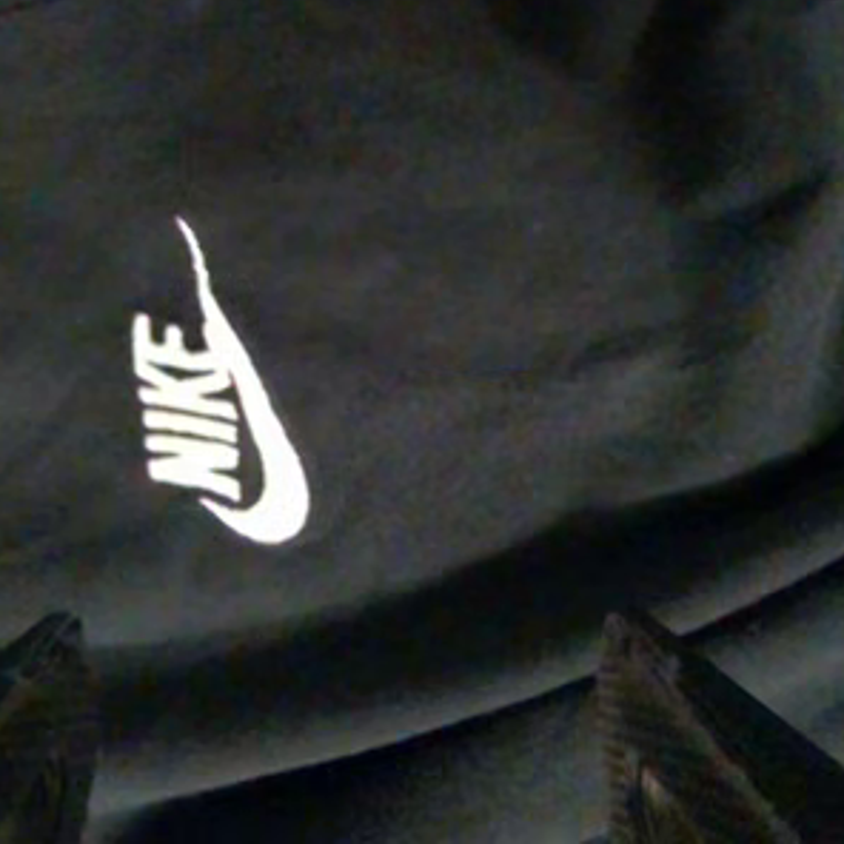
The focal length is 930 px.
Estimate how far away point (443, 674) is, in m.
0.154
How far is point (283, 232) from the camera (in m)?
0.146
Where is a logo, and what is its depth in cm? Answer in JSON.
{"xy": [189, 374], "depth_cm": 14.9}
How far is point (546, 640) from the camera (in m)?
0.154
